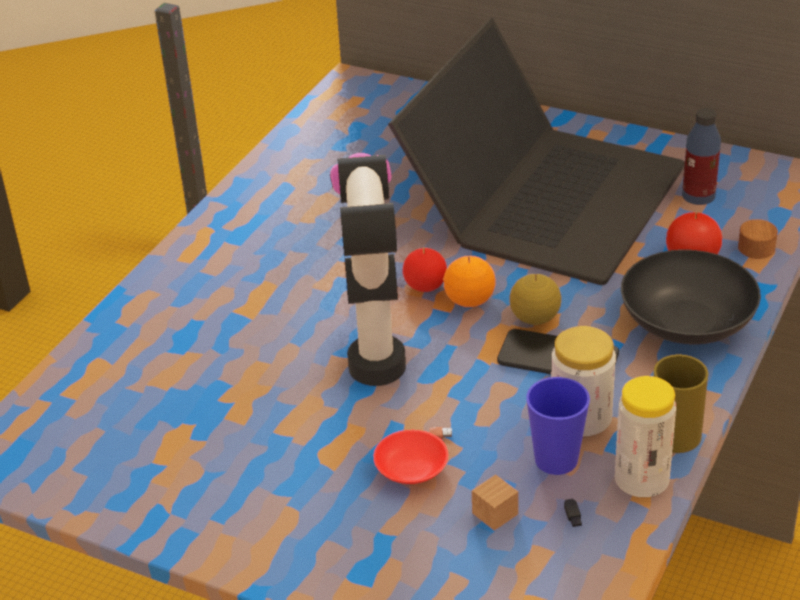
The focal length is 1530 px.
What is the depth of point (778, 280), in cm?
223.2
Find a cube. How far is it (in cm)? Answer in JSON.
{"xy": [494, 502], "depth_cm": 185.2}
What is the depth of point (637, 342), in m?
2.137
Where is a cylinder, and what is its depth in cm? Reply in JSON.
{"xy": [757, 239], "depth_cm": 225.4}
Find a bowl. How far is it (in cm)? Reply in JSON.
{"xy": [690, 296], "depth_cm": 220.4}
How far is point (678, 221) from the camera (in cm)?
224.0
